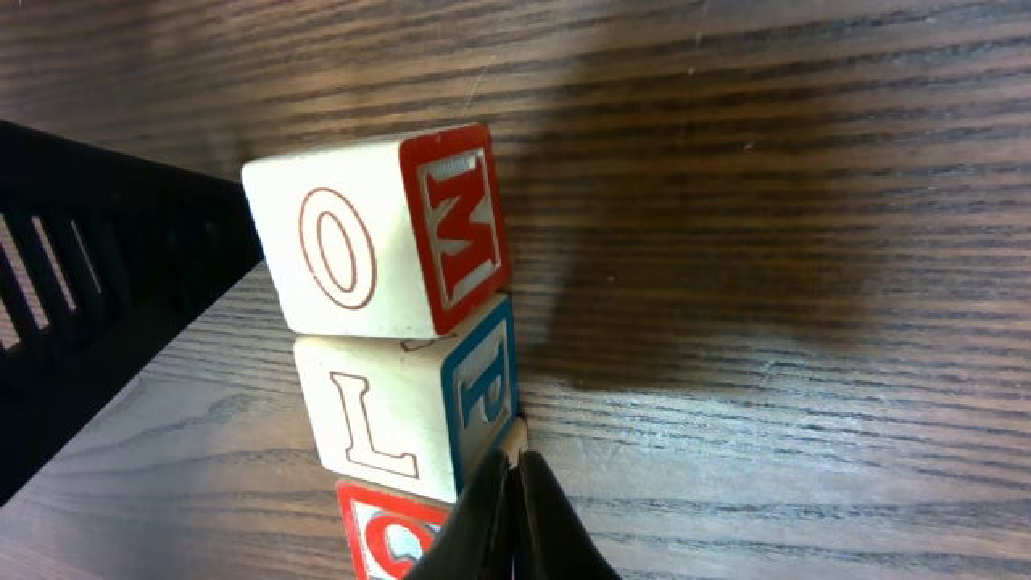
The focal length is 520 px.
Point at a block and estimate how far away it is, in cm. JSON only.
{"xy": [377, 208], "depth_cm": 7.5}
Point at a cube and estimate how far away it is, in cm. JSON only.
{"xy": [392, 521], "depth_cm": 9.8}
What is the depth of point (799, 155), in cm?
7.9
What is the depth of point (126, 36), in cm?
12.0
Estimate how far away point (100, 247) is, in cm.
9.6
